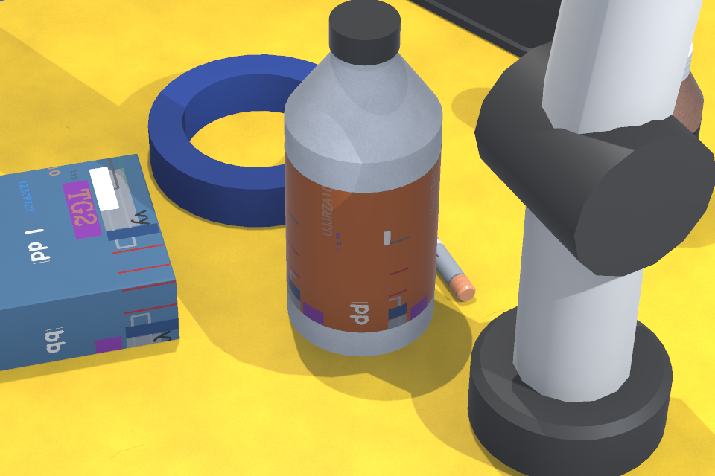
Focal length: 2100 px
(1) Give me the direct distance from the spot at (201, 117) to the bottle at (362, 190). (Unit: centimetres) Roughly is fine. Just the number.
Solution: 21
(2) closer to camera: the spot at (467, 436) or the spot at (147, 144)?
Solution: spot at (467, 436)
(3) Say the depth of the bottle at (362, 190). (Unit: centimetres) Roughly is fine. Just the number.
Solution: 89
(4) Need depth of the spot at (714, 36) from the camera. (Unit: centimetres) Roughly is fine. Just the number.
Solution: 115
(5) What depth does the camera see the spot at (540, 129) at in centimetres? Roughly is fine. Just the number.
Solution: 81
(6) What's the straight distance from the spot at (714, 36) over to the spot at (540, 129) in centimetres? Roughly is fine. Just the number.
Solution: 37
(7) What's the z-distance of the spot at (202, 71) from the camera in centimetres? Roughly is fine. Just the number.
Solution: 108
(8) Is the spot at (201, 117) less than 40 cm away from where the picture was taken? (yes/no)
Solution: no
